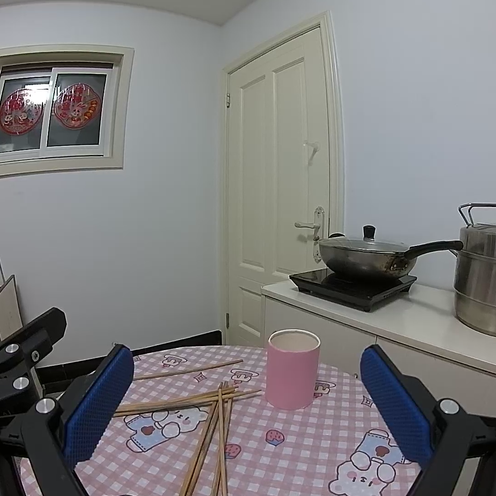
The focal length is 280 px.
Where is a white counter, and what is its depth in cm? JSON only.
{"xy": [430, 330], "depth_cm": 51.4}
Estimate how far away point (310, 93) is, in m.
1.18
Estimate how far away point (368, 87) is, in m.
0.93
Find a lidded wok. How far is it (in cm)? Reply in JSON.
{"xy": [366, 255], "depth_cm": 68.9}
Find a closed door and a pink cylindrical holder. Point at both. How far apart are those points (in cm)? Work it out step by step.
Closed door: at (278, 174), depth ≈ 144.5 cm
Pink cylindrical holder: at (292, 368), depth ≈ 38.6 cm
Difference in the image plane ≈ 64.8 cm
Depth difference = 144.5 − 38.6 = 105.9 cm
Straight-line distance = √(difference in the image plane² + depth difference²) = √(64.8² + 105.9²) = 124.2 cm
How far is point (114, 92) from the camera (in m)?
1.42
